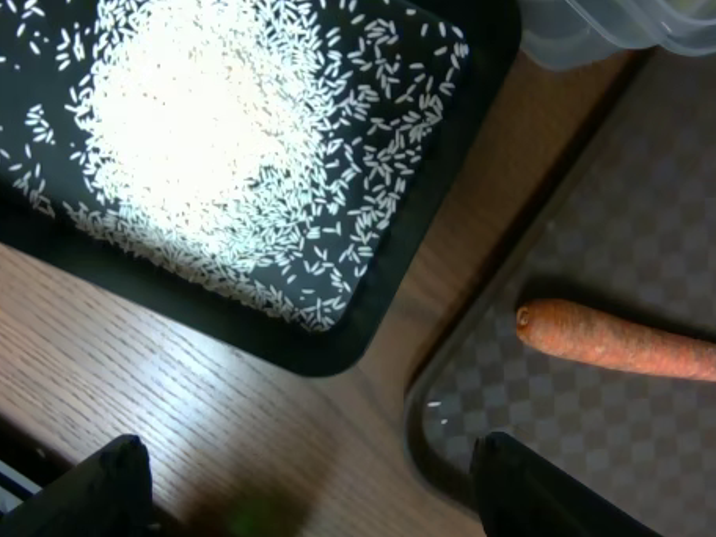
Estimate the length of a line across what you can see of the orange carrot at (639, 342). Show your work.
Real size ~ 2.3 cm
Edge pixels: (632, 372), (643, 326)
Apparent size = sqrt((643 - 632)**2 + (372 - 326)**2) = 47 px
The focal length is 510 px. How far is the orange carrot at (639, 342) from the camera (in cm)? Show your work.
Distance from the camera = focal length * real size / apparent size = 510 * 2.3 / 47 = 25.0 cm
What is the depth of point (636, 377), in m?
0.272
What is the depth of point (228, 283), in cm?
26.5
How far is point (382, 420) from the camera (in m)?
0.281
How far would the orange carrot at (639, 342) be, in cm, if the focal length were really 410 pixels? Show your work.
Distance from the camera = focal length * real size / apparent size = 410 * 2.3 / 47 = 20.1 cm
